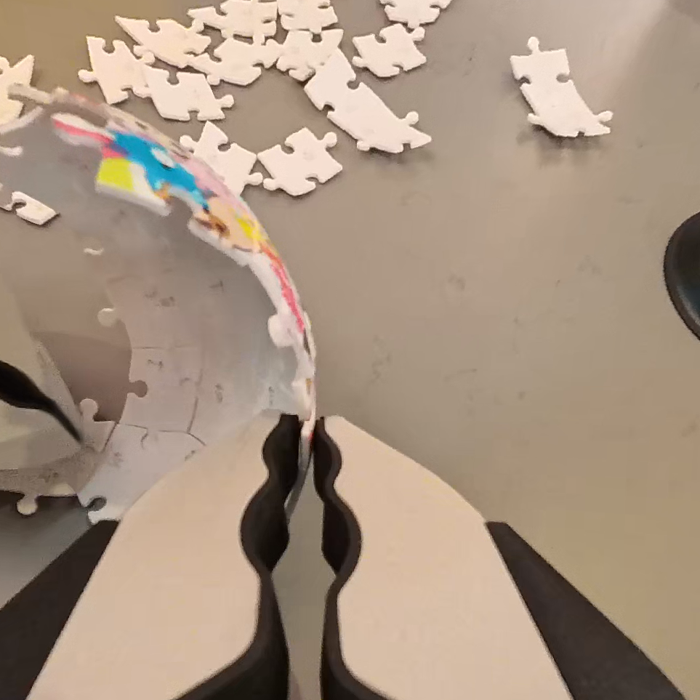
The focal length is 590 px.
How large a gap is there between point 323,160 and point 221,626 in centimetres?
22.9

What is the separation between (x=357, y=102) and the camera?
0.290m

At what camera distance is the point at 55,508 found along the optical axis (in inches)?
6.83

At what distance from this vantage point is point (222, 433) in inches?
6.92

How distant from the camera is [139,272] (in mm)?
174

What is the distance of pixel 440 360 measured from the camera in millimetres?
224

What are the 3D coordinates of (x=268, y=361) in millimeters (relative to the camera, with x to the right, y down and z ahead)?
(-22, 4, 157)

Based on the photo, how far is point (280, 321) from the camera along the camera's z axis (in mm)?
118

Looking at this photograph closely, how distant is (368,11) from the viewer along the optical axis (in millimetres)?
332

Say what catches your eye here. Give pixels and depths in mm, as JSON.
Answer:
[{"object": "grey table", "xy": [479, 376], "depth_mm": 222}]

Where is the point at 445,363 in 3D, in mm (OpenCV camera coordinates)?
(34, 7, 224)

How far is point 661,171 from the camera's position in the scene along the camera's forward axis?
29.5 centimetres
